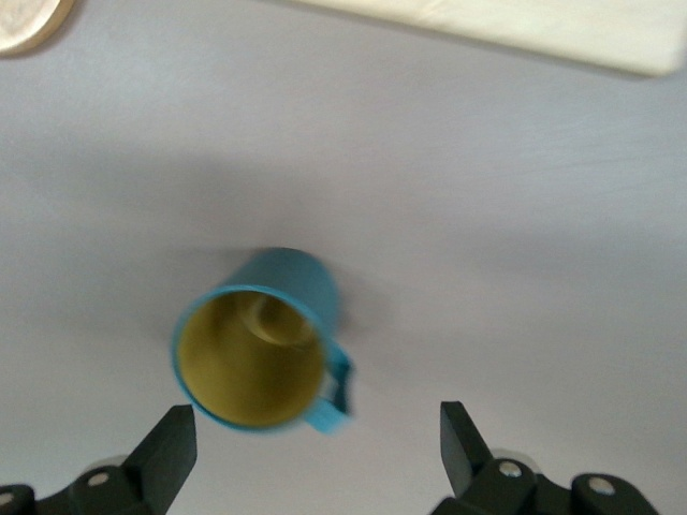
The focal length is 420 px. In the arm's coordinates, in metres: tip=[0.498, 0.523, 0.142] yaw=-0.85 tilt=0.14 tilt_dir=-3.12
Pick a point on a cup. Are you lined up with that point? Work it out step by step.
Cup: pixel (259, 362)
Going straight down, the gripper lands at: (346, 301)
Offset right in the picture: about -0.059 m
Offset up in the picture: about -0.036 m
Picture right, in the arm's axes = (cos(yaw), sin(yaw)) = (cos(-0.85), sin(-0.85)) = (0.660, -0.751)
Picture up, in the arm's axes = (-sin(yaw), cos(yaw)) = (0.751, 0.660)
Move = offset right * picture right + offset up * picture up = -0.059 * (0.660, -0.751) + (-0.036) * (0.751, 0.660) = (-0.066, 0.021) m
New position = tip + move = (0.498, 0.523) + (-0.066, 0.021) = (0.432, 0.544) m
Length of the move = sqrt((-0.066)^2 + 0.021^2) = 0.069 m
Lined up (within 0.02 m)? 0.069 >= 0.02, so no
